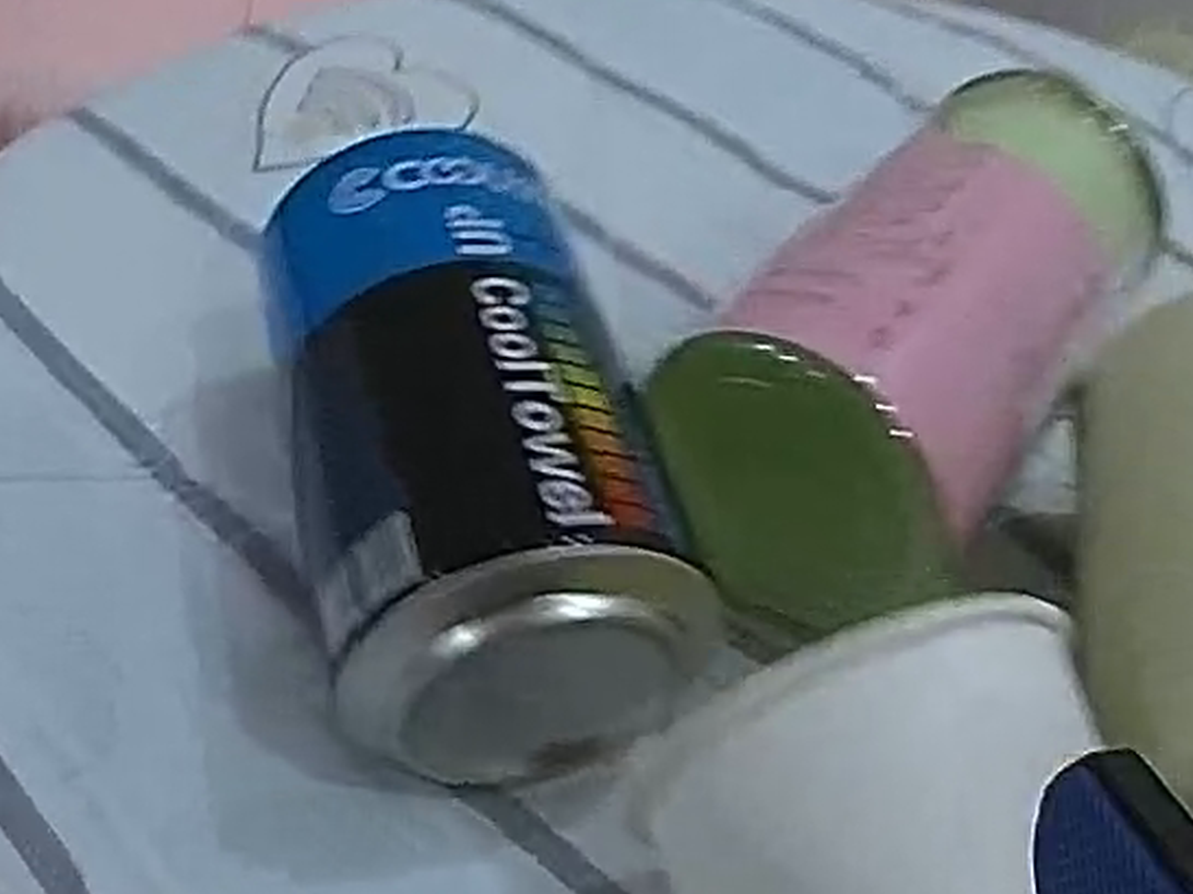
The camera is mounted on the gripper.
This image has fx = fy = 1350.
**the blue can how wide
(Unit: centimetres) No need to be exact. Answer in a sentence.**
Width-wise, the blue can comes in at 6 centimeters.

**Depth to the blue can, please. (Unit: centimetres) No need to be exact. Answer in a sentence.**
Seen from the camera, the blue can lies at a depth of 19 centimeters.

**depth from camera for the white cup
(Unit: centimetres) No need to be exact. Answer in a sentence.**
The range from the camera to the white cup is 16 centimeters.

